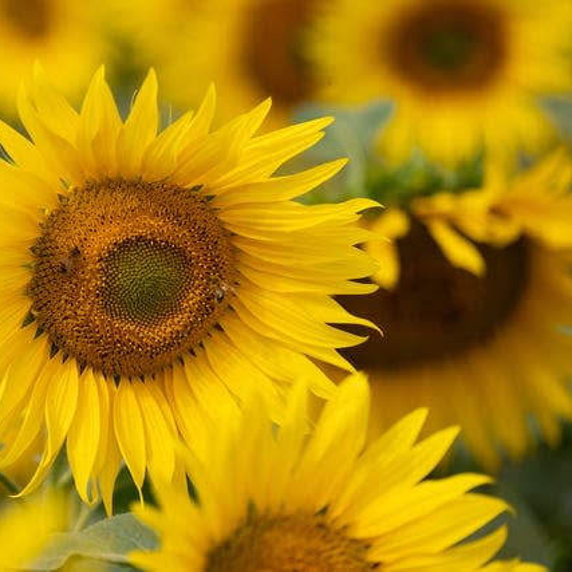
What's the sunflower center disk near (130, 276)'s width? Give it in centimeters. 9.7 centimeters
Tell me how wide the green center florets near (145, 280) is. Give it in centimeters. 4.0 centimeters
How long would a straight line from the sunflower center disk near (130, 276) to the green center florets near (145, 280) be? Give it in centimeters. 0.8 centimeters
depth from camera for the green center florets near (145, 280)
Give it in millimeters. 1058 millimeters
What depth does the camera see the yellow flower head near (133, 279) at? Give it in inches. 41.6 inches
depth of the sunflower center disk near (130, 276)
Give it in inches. 41.6 inches
